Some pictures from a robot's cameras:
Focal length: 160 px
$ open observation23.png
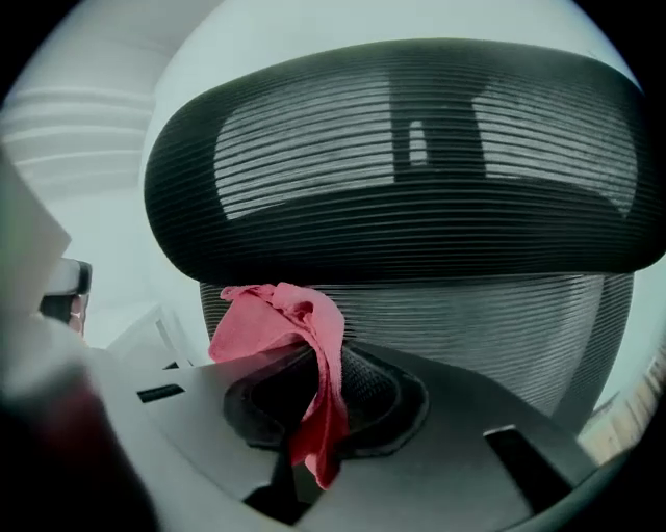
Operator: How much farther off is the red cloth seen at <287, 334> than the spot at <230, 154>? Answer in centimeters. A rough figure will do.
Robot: Along the optical axis, the red cloth seen at <287, 334> is offset behind the spot at <230, 154> by 3 cm.
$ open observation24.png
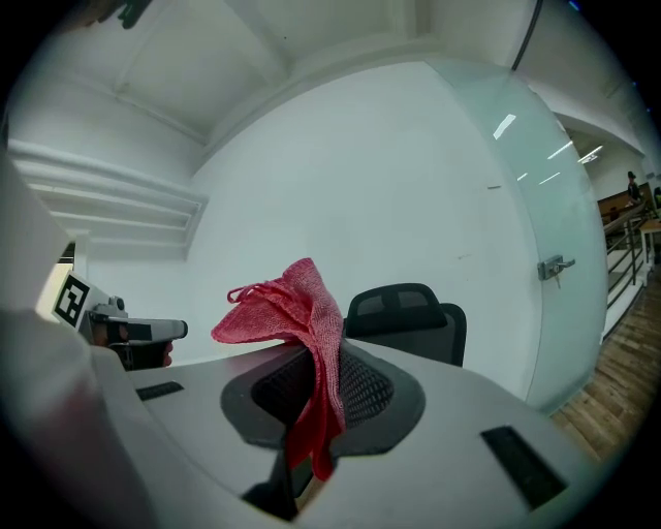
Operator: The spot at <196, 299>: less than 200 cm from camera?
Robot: yep
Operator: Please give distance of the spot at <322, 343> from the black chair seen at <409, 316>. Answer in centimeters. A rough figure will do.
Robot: A string stretched from the spot at <322, 343> to the black chair seen at <409, 316> would measure 53 cm.
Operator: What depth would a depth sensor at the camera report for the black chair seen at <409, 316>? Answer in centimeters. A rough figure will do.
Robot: Seen from the camera, the black chair seen at <409, 316> lies at a depth of 51 cm.
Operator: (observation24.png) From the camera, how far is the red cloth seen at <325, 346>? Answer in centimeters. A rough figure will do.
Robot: Seen from the camera, the red cloth seen at <325, 346> lies at a depth of 9 cm.
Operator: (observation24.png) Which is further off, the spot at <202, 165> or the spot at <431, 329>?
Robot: In terms of distance to the camera, between the spot at <202, 165> and the spot at <431, 329> the larger belongs to the spot at <202, 165>.
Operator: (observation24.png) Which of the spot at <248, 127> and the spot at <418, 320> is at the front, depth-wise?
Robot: Between the spot at <418, 320> and the spot at <248, 127>, the nearer to the camera turns out to be the spot at <418, 320>.
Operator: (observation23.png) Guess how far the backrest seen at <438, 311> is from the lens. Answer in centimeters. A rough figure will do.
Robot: The distance from the camera to the backrest seen at <438, 311> is 10 cm.
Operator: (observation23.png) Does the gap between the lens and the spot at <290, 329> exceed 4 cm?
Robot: yep
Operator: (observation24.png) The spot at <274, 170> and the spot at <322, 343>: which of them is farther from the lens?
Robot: In terms of distance to the camera, between the spot at <274, 170> and the spot at <322, 343> the larger belongs to the spot at <274, 170>.
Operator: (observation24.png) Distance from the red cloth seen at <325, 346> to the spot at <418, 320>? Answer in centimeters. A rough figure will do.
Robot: The estimated distance from the red cloth seen at <325, 346> to the spot at <418, 320> is 54 cm.
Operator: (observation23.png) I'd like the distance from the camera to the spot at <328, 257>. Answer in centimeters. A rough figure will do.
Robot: From where the picture was taken, the spot at <328, 257> is about 10 cm away.
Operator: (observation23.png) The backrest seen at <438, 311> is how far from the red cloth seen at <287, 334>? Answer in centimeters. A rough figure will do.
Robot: The real-world distance between the red cloth seen at <287, 334> and the backrest seen at <438, 311> is approximately 11 cm.
